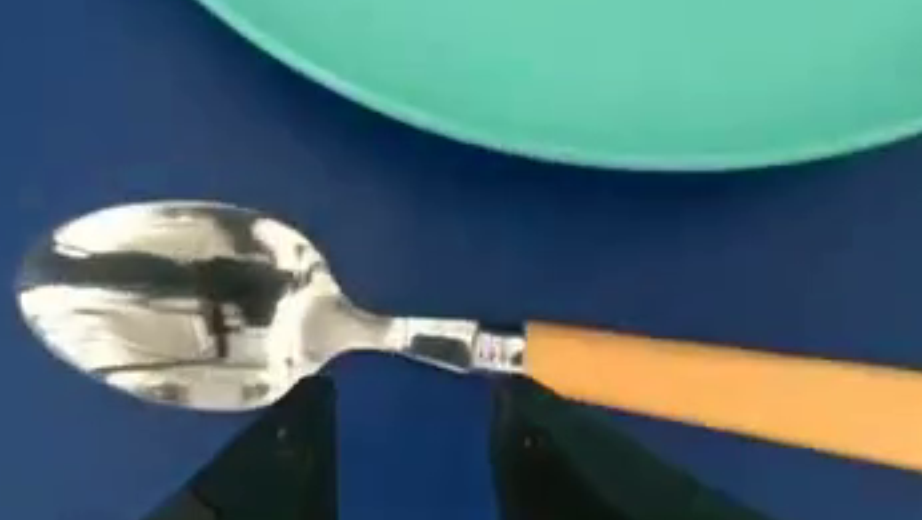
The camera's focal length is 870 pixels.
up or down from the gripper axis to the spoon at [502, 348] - down
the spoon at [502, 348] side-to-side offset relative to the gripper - 2.1 cm to the right
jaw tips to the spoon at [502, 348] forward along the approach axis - 6.6 cm
